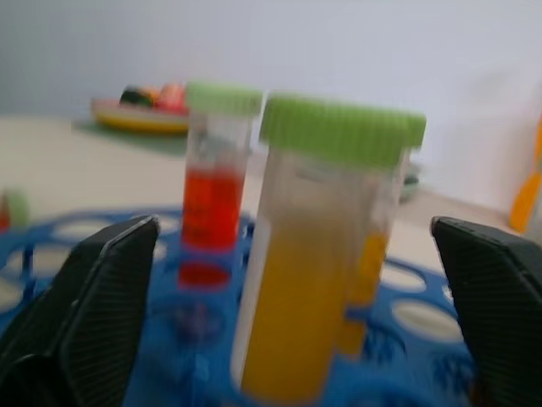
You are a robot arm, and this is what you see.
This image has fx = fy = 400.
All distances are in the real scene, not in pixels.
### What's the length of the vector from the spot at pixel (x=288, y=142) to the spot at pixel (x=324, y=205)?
0.6 in

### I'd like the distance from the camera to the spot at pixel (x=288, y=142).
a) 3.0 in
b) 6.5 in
a

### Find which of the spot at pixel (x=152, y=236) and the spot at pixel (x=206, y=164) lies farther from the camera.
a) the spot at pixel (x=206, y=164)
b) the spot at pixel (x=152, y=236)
a

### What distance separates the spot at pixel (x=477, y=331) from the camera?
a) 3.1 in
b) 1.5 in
a

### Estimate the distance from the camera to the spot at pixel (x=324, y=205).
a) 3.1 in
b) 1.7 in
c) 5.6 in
a

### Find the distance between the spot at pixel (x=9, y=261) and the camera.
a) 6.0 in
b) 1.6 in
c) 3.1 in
a

